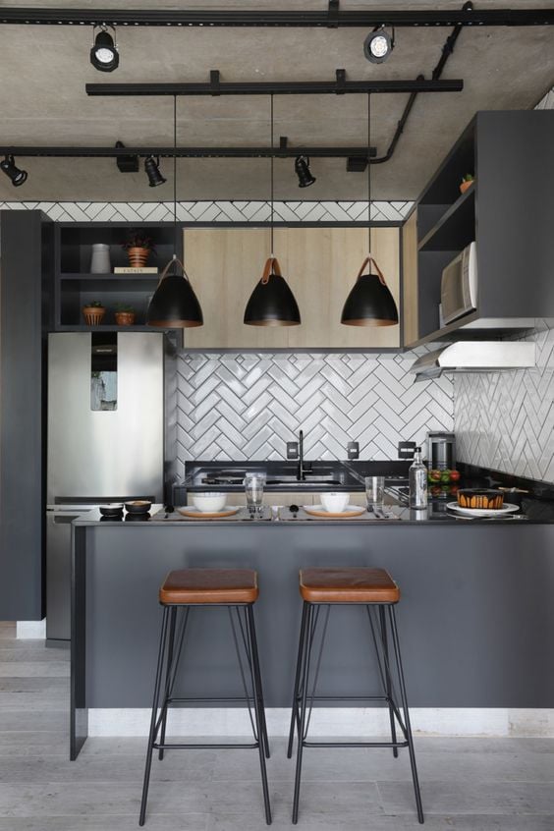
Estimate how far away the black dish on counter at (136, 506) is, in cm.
274.2
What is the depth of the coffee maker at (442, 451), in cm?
453.9
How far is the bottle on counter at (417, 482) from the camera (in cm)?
290.4
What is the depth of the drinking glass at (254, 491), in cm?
269.7
